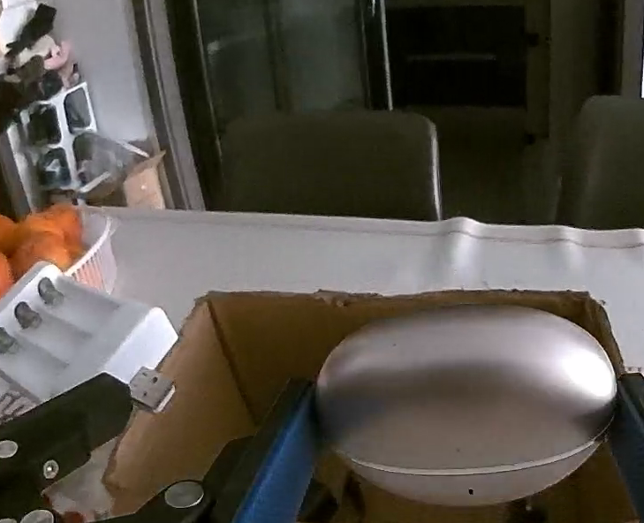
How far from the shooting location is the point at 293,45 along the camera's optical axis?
1.634 m

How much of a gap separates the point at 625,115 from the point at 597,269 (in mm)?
324

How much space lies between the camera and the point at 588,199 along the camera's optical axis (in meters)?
0.749

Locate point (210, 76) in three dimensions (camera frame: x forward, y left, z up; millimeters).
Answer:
(1809, 413, 629)

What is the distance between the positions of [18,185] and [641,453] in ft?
7.529

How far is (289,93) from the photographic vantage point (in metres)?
1.730

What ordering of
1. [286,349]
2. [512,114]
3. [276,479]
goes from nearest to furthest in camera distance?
[276,479], [286,349], [512,114]

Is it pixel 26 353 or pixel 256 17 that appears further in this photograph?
pixel 256 17

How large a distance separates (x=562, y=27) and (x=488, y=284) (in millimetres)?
1204

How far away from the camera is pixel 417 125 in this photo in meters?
0.717

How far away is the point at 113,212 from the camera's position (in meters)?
0.908

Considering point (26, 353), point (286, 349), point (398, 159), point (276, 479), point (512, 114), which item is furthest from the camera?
point (512, 114)

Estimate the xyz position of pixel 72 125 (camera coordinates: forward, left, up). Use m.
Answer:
(1.867, 0.968, 0.487)

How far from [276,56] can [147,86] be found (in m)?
0.496

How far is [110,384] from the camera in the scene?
143 millimetres

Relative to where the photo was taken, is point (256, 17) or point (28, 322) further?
point (256, 17)

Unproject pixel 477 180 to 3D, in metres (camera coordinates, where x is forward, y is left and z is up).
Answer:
(1.766, -0.518, 0.273)

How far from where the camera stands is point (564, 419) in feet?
0.288

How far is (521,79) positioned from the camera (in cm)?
153.0

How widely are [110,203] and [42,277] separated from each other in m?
1.788

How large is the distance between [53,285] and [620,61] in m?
1.434

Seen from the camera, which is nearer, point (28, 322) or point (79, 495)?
point (28, 322)

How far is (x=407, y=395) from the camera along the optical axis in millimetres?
96
